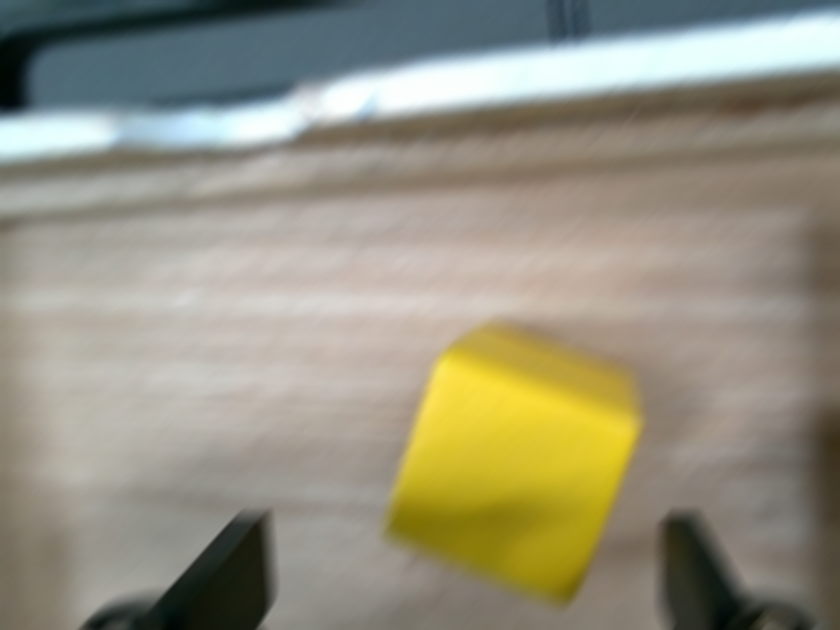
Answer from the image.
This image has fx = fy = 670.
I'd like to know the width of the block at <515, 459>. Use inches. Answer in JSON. {"value_in": 2.1}
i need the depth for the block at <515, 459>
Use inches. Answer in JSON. {"value_in": 6.6}
